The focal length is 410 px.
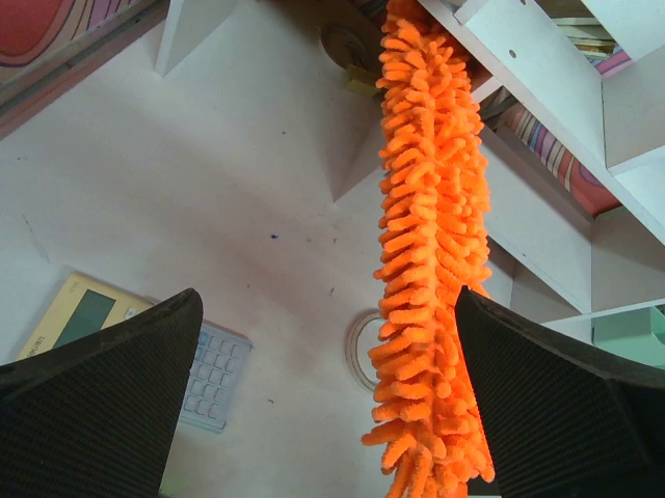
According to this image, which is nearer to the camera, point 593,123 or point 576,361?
point 576,361

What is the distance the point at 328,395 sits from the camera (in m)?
0.412

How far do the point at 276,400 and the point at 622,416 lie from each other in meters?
0.357

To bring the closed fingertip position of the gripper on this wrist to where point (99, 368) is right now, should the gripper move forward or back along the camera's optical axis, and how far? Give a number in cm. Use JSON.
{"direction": "back", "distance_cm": 6.2}

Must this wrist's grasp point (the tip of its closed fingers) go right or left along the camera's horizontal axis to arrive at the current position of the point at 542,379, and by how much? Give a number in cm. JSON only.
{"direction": "right", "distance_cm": 4.5}

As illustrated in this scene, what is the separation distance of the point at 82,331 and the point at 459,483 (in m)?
0.282

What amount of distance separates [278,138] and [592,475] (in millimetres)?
469

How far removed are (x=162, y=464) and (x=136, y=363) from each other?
3.6 cm

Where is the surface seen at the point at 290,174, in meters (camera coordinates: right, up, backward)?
(-0.050, 0.087, -0.482)

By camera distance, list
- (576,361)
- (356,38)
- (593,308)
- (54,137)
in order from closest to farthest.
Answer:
(576,361)
(54,137)
(593,308)
(356,38)

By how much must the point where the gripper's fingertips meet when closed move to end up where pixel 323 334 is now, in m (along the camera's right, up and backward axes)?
(-0.008, -0.073, -0.284)

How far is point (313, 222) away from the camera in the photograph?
18.72 inches

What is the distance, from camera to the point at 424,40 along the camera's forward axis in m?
0.314

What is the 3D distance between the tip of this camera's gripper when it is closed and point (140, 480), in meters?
0.078

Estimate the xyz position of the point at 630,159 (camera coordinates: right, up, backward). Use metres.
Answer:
(0.243, 0.073, -0.329)

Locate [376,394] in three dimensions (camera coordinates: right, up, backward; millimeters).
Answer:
(24, -80, -222)

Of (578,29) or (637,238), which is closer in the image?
(578,29)

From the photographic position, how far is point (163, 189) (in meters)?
0.396

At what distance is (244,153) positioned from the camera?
45.9cm

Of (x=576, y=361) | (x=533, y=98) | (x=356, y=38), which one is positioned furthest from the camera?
(x=356, y=38)

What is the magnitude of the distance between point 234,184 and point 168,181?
6.7cm

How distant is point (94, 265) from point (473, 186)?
0.308 meters

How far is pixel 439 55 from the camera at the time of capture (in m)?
0.305

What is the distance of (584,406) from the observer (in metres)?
0.069

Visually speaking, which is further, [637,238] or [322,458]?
[637,238]

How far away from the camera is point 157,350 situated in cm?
11.4

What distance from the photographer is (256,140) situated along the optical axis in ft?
1.555
